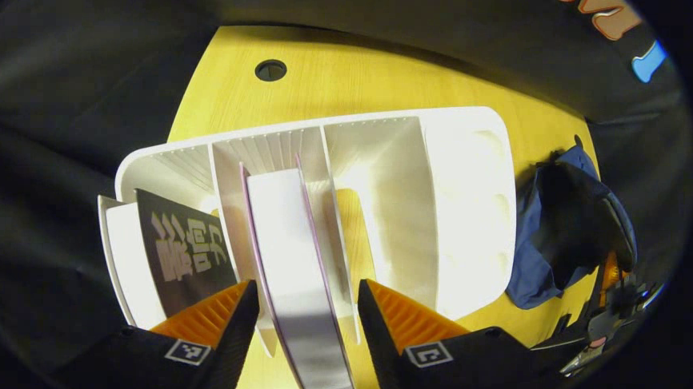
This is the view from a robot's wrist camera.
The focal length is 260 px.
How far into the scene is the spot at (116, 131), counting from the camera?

0.332 metres

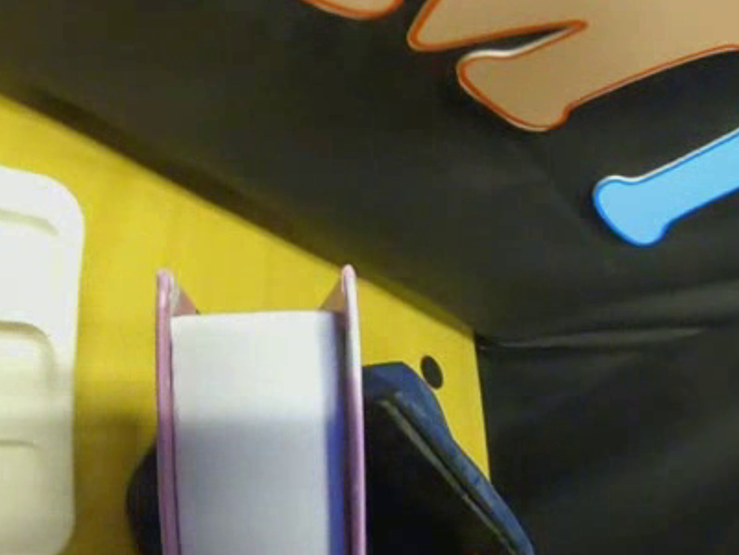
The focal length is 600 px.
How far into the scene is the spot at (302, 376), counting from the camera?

0.099 metres

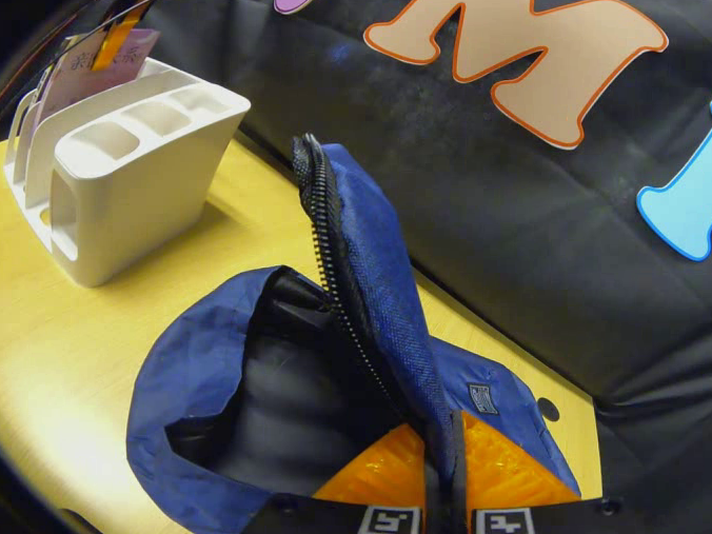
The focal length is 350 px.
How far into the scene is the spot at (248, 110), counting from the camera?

0.346 metres

